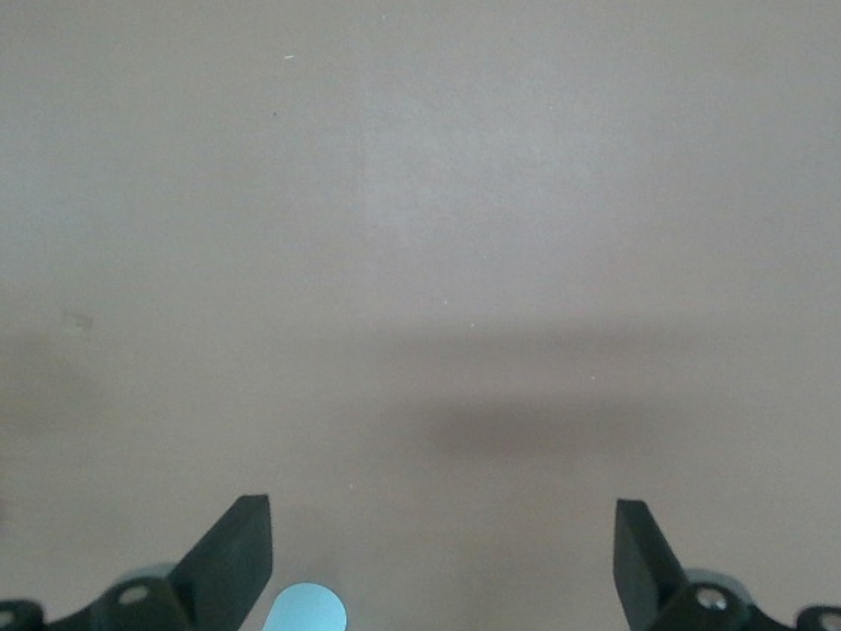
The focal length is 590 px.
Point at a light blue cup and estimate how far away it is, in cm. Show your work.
Location: (304, 628)
Opposite edges: (266, 621), (347, 621)
Apparent span = 347 - 266 = 81 px
Actual span ≈ 7.7 cm
Depth = focal length · actual span / apparent span = 590 · 7.7 / 81 = 56.1 cm
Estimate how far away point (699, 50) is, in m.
0.514
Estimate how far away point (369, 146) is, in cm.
52.9
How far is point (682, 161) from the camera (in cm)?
52.6
